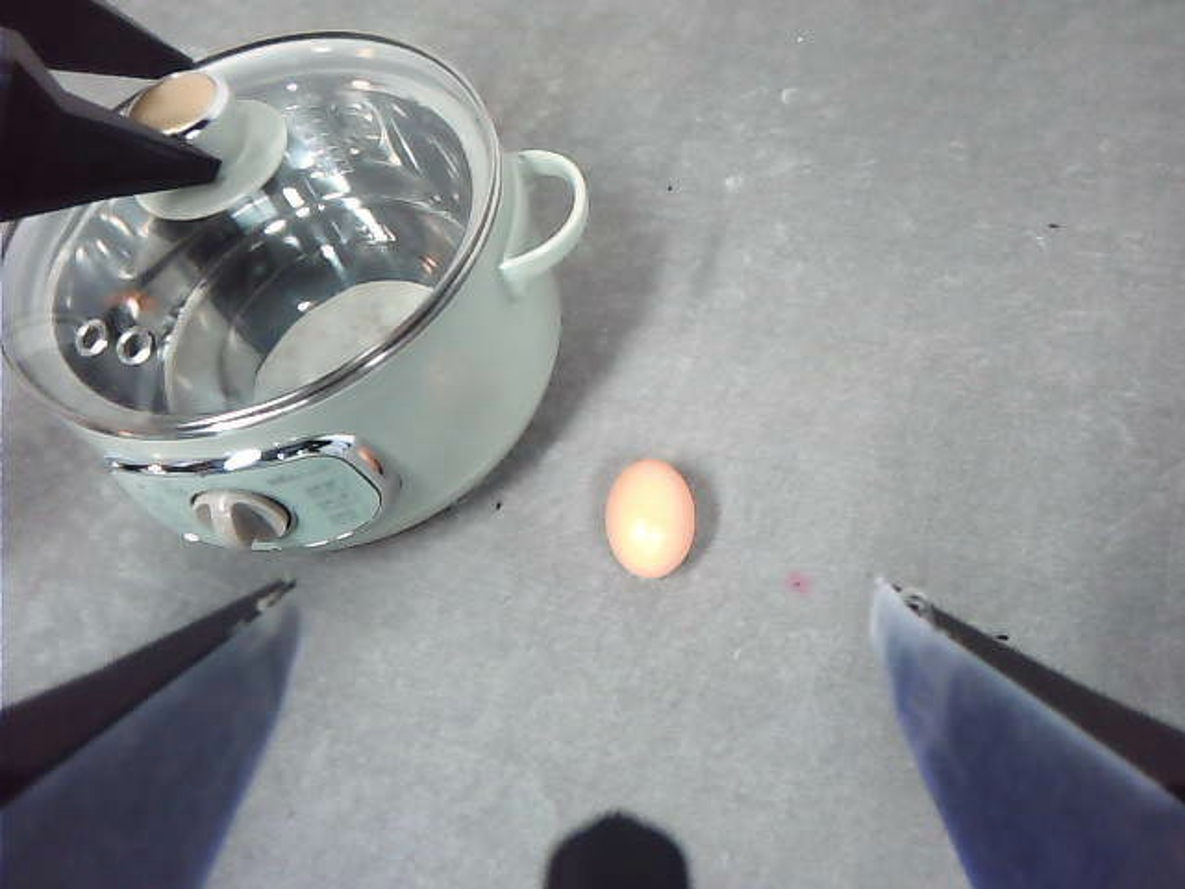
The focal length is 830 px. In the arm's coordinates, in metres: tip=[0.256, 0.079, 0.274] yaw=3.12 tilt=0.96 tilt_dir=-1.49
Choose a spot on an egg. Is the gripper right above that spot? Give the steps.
Egg: pixel (648, 517)
Going straight down, the gripper lands at: (689, 842)
Error right in the image ~ -0.010 m
Error up in the image ~ 0.130 m
Image right, in the arm's axes = (cos(yaw), sin(yaw)) = (cos(3.12), sin(3.12)) = (-1.000, 0.022)
Image up, in the arm's axes = (-sin(yaw), cos(yaw)) = (-0.022, -1.000)
Move = error right * image right + error up * image up = -0.010 * (-1.000, 0.022) + 0.130 * (-0.022, -1.000) = (0.007, -0.130) m
Goal = tip + move = (0.256, 0.079) + (0.007, -0.130) = (0.263, -0.051) m
Length of the move = sqrt(0.007**2 + (-0.130)**2) = 0.130 m
Lined up (within 0.02 m)? 0.130 >= 0.02, so no
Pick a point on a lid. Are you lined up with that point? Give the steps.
Lid: pixel (261, 223)
Going straight down, the gripper lands at: (689, 842)
Error right in the image ~ -0.211 m
Error up in the image ~ 0.293 m
Image right, in the arm's axes = (cos(yaw), sin(yaw)) = (cos(3.12), sin(3.12)) = (-1.000, 0.022)
Image up, in the arm's axes = (-sin(yaw), cos(yaw)) = (-0.022, -1.000)
Move = error right * image right + error up * image up = -0.211 * (-1.000, 0.022) + 0.293 * (-0.022, -1.000) = (0.205, -0.298) m
Goal = tip + move = (0.256, 0.079) + (0.205, -0.298) = (0.461, -0.219) m
Length of the move = sqrt(0.205**2 + (-0.298)**2) = 0.362 m
Lined up (within 0.02 m)? 0.362 >= 0.02, so no
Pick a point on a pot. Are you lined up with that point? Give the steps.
Pot: pixel (373, 397)
Going straight down, the gripper lands at: (689, 842)
Error right in the image ~ -0.115 m
Error up in the image ~ 0.149 m
Image right, in the arm's axes = (cos(yaw), sin(yaw)) = (cos(3.12), sin(3.12)) = (-1.000, 0.022)
Image up, in the arm's axes = (-sin(yaw), cos(yaw)) = (-0.022, -1.000)
Move = error right * image right + error up * image up = -0.115 * (-1.000, 0.022) + 0.149 * (-0.022, -1.000) = (0.112, -0.152) m
Goal = tip + move = (0.256, 0.079) + (0.112, -0.152) = (0.368, -0.073) m
Length of the move = sqrt(0.112**2 + (-0.152)**2) = 0.189 m
Lined up (within 0.02 m)? 0.189 >= 0.02, so no
